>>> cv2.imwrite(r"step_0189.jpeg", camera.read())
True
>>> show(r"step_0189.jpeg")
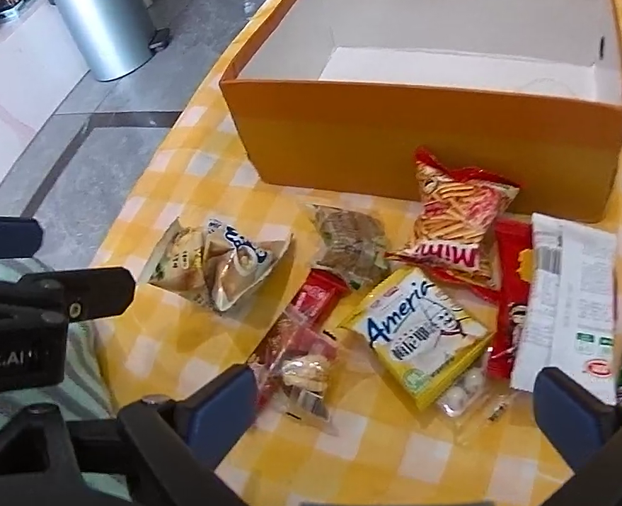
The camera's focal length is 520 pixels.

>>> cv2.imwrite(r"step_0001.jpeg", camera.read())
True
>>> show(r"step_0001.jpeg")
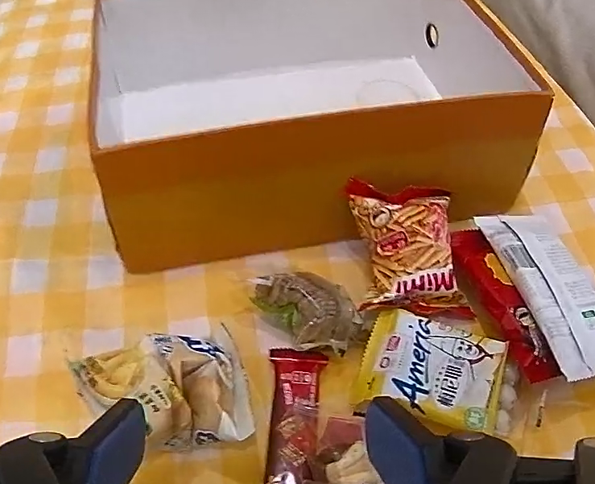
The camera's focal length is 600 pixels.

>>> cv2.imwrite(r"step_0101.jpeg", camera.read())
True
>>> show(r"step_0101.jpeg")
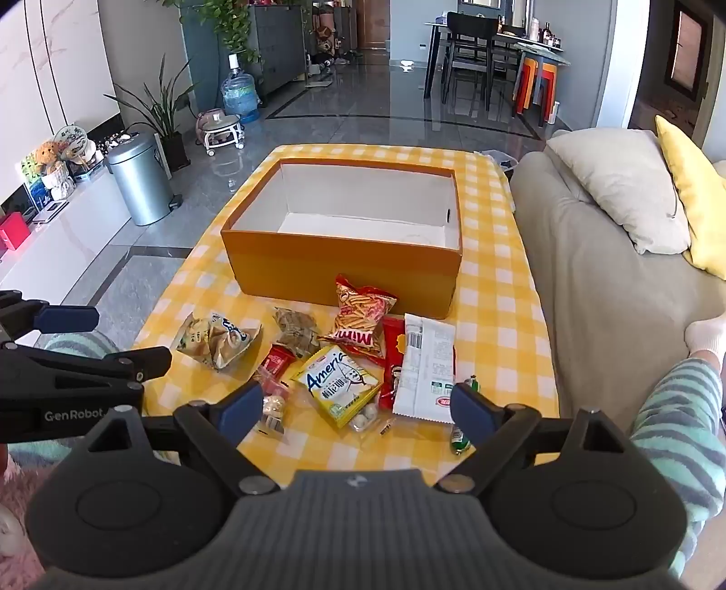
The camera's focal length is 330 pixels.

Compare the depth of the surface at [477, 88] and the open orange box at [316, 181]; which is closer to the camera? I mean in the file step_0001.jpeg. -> The open orange box at [316, 181]
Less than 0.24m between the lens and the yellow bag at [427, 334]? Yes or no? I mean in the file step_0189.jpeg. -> No
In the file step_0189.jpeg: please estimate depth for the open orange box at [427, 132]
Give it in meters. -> About 0.359m
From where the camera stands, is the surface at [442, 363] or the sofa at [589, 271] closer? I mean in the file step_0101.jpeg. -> The surface at [442, 363]
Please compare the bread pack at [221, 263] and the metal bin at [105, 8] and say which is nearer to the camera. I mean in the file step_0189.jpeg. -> The bread pack
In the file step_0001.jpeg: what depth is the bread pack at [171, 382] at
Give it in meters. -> About 0.287m
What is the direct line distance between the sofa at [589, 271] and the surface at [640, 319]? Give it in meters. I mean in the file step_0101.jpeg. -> About 0.150m
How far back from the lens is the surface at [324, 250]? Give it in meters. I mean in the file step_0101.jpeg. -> About 0.393m
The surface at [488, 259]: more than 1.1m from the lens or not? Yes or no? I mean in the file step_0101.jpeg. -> No
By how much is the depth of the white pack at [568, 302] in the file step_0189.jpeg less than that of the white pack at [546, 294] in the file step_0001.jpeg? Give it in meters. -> 0.058m
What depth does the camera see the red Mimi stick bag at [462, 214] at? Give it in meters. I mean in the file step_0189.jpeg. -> About 0.343m
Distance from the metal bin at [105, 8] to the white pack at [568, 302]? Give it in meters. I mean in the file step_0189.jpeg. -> About 1.480m
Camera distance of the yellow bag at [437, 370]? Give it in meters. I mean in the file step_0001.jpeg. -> About 0.334m
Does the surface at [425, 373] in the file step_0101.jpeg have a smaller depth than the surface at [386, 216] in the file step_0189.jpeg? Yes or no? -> Yes
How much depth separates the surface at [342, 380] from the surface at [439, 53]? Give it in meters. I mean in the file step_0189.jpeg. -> About 0.178m
